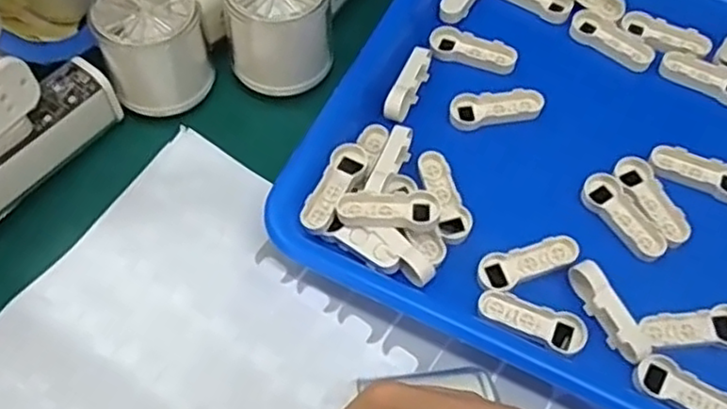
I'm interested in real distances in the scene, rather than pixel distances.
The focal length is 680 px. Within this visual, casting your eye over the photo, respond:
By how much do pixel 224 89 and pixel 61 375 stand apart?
177 mm

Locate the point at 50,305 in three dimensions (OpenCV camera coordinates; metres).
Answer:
(-0.156, 0.051, 0.338)

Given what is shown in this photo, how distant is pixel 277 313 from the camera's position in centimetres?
33.3

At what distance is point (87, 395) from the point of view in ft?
1.042

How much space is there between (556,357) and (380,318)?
0.275ft

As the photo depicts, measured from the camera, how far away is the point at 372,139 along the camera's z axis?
14.53 inches

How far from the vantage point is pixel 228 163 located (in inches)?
14.48

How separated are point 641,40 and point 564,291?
0.524ft

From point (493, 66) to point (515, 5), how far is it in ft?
0.160

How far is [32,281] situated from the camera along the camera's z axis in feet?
1.128

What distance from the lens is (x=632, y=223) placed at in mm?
340

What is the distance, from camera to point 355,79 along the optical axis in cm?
36.9

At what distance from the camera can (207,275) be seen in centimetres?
34.5

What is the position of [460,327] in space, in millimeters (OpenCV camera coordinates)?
(47, 59, 324)

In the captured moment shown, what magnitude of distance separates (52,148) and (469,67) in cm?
23.3

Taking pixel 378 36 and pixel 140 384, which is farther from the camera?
pixel 378 36

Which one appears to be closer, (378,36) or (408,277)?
(408,277)

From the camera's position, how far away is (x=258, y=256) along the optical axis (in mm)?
346

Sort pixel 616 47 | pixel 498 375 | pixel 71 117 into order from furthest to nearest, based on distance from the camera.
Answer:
pixel 616 47, pixel 71 117, pixel 498 375

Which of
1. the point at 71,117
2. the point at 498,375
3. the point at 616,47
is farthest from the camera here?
the point at 616,47

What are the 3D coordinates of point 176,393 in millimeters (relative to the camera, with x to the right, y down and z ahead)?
(-88, 89, 319)

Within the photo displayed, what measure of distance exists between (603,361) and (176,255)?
0.709 feet
